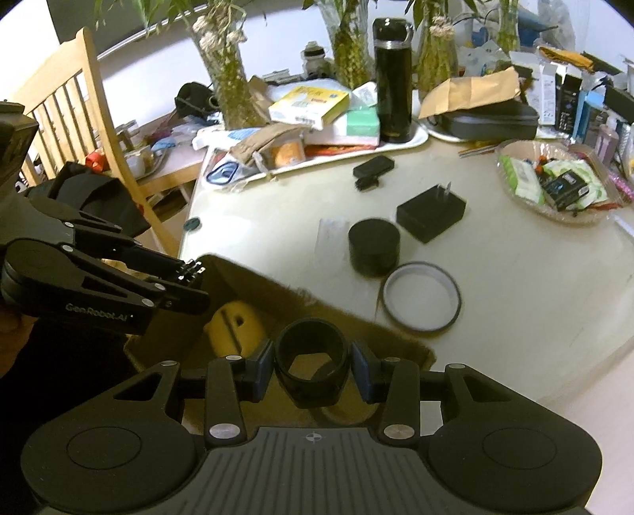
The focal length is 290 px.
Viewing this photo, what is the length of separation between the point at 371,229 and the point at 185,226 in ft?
0.975

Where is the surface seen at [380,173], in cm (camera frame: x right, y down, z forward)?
(10.8, -16.2, 44.5)

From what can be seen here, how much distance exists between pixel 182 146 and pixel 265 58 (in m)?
0.440

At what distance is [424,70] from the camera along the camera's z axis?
54.6cm

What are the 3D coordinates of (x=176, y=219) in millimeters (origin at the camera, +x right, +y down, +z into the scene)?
(-446, -183, 893)

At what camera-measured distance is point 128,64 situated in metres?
0.747

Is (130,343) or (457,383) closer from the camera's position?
(457,383)

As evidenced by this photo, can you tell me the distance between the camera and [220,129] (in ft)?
2.017

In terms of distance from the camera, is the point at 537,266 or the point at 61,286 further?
the point at 537,266

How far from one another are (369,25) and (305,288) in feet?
1.827

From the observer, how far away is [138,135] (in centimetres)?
86.2

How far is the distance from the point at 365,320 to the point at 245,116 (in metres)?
0.538

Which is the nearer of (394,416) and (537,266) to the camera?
(394,416)

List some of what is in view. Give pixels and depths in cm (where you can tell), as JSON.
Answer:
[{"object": "white tray", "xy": [416, 141], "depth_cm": 48.5}, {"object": "short black ring", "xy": [295, 342]}, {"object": "wooden chair", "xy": [71, 118]}, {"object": "tape ring", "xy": [422, 297]}, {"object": "black cylinder", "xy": [375, 246], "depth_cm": 30.4}, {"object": "black plug adapter", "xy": [431, 214], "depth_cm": 34.3}]

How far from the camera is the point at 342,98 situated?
0.452 metres

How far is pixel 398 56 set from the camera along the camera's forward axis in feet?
1.210

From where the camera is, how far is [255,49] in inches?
32.70

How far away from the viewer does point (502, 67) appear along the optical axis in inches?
17.96
